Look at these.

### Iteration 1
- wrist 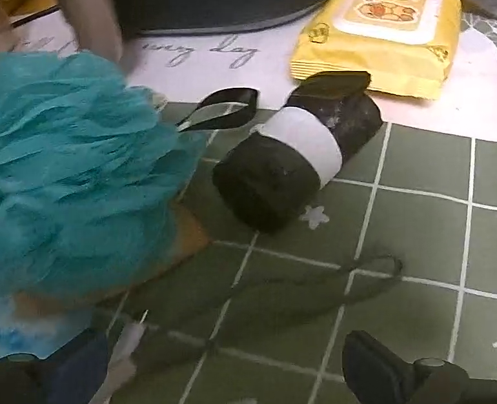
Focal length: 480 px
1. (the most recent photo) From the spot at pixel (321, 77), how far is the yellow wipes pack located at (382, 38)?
4.7 cm

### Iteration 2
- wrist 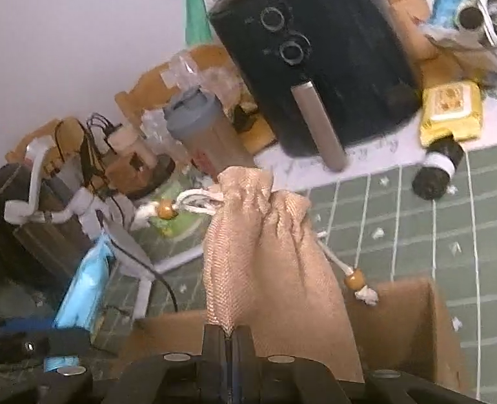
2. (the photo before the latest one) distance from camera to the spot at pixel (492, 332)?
17.4 cm
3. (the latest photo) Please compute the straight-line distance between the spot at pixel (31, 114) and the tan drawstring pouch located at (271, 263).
153.3 cm
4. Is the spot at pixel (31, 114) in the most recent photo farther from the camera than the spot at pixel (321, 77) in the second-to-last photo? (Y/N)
Y
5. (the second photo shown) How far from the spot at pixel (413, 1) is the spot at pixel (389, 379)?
89.1 cm
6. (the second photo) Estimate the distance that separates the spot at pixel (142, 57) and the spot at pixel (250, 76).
59.1 cm
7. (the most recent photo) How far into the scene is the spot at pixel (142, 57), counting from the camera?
120.6 cm
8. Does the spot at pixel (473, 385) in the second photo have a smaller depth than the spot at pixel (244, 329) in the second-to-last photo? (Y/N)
N
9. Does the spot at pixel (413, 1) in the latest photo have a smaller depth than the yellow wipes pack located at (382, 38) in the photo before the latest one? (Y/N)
N
